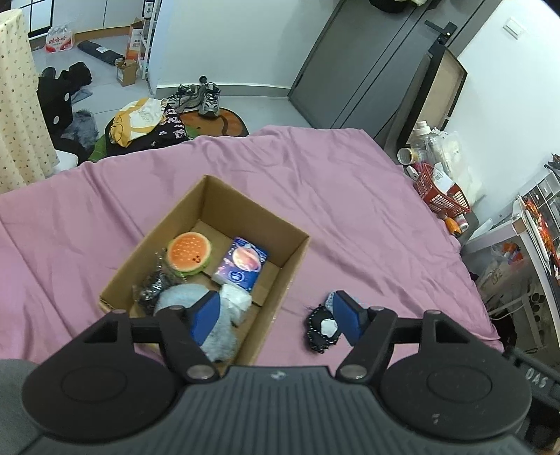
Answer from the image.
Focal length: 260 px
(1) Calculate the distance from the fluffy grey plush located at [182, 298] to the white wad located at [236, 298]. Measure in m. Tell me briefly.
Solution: Best guess: 0.080 m.
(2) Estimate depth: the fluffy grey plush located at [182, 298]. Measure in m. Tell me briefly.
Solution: Maybe 0.231 m.
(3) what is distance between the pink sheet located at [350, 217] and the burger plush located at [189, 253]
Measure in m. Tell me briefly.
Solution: 0.327 m
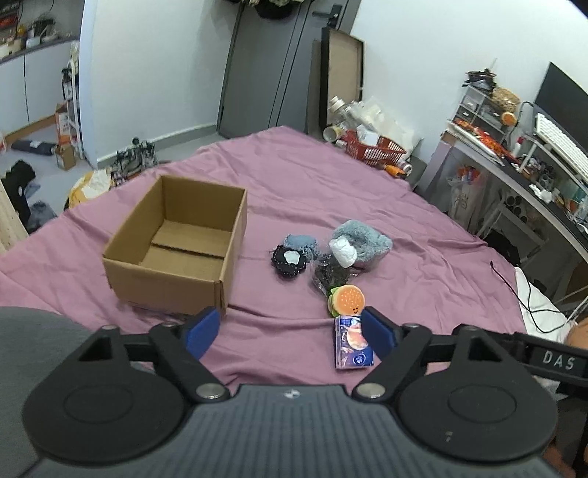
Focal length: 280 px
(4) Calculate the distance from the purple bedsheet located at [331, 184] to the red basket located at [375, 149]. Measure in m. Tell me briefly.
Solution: Best guess: 0.266 m.
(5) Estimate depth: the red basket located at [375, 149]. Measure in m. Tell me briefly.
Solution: Maybe 0.813 m.
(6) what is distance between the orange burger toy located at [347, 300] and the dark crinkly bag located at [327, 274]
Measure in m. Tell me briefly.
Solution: 0.051 m
